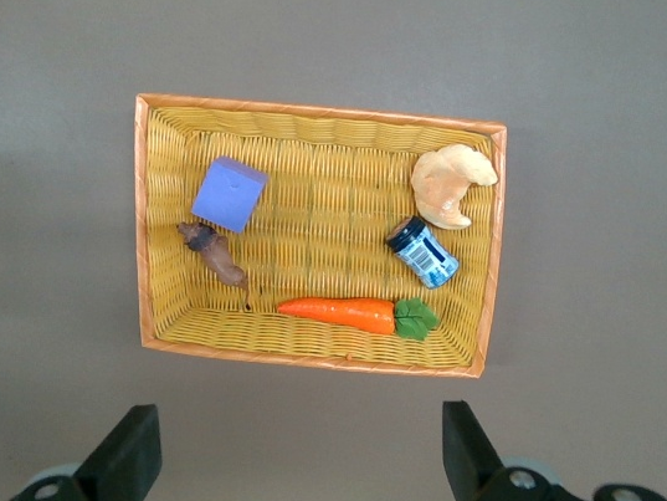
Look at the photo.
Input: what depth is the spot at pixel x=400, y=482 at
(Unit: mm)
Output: 637 millimetres from the camera.
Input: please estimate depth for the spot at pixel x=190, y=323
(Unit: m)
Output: Approximately 0.572 metres.
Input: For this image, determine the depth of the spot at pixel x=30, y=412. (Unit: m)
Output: That's 0.633 metres.
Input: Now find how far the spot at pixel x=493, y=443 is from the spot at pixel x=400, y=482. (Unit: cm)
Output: Around 13.2 centimetres, point to point.
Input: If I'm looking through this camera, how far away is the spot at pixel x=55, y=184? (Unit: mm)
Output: About 579 millimetres from the camera.
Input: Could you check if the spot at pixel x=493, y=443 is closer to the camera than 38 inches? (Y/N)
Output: Y
